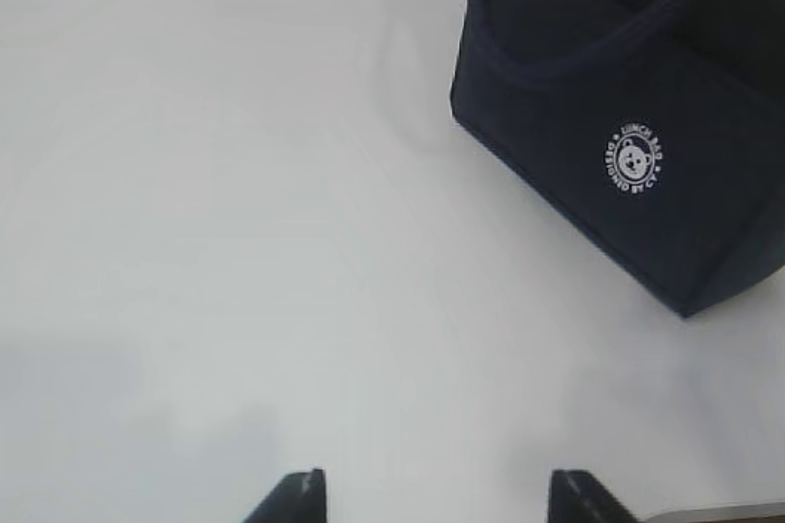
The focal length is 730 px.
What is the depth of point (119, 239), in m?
0.382
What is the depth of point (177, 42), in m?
0.494
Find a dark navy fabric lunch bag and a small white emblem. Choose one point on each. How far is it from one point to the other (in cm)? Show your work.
Dark navy fabric lunch bag: at (696, 131), depth: about 30.5 cm
Small white emblem: at (634, 153), depth: about 33.6 cm
Offset across the image: about 1.7 cm
Depth offset = 33.6 - 30.5 = 3.1 cm
Total distance = sqrt(offset across the image^2 + depth offset^2) = sqrt(1.7^2 + 3.1^2) = 3.5 cm
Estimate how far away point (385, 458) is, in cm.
31.6
